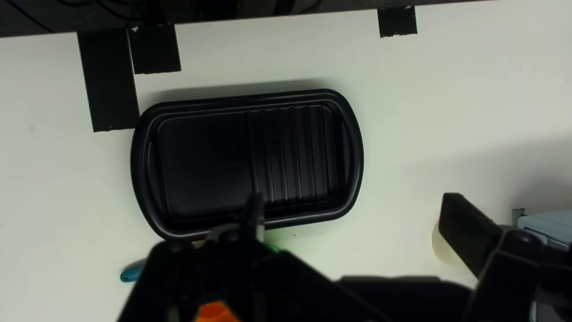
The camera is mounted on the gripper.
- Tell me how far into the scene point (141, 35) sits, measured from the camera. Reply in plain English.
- Looks like 0.354 m.
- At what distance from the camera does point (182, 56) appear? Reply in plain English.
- Somewhere near 0.363 m.
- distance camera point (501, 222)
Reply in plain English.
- It's 0.464 m away.
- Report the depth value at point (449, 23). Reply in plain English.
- Close to 0.414 m.
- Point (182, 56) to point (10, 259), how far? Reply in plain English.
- That's roughly 0.290 m.
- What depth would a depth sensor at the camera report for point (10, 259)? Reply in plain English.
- That's 0.357 m.
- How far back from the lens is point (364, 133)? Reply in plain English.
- Maybe 0.412 m.
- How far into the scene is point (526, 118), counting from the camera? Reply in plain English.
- Its depth is about 0.449 m.
